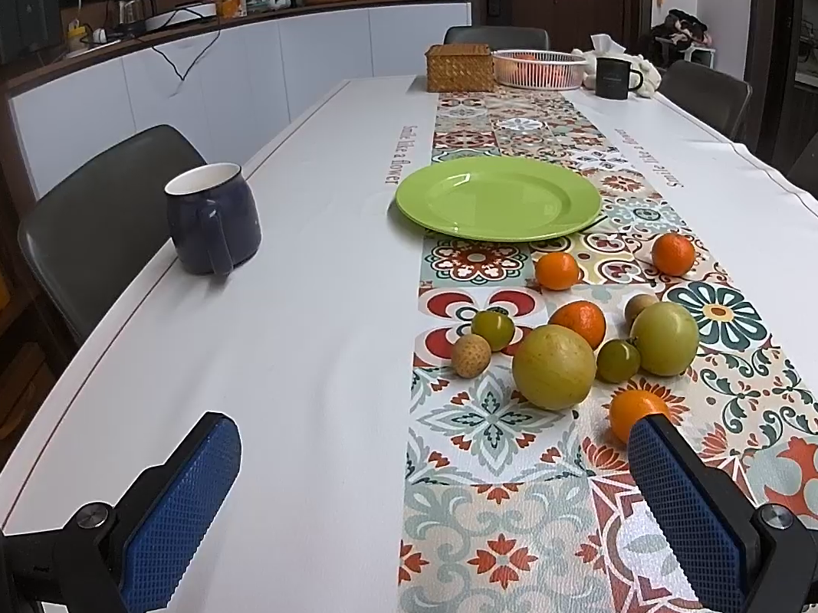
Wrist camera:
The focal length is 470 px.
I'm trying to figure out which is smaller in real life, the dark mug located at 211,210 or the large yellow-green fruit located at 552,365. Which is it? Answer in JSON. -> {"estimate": "large yellow-green fruit"}
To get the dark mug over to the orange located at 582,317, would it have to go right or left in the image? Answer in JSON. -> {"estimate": "right"}
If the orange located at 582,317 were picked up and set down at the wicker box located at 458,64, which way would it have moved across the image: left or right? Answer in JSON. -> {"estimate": "left"}
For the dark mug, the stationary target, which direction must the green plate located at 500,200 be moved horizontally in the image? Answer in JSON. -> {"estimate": "left"}
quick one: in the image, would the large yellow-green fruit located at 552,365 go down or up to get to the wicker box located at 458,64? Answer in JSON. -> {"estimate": "up"}
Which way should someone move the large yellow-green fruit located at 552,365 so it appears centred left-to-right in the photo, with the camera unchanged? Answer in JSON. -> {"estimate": "left"}
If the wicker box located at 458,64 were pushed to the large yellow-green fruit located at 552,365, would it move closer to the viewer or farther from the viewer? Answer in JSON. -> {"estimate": "closer"}
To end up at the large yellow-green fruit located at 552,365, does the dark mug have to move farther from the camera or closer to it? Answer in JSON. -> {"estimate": "closer"}
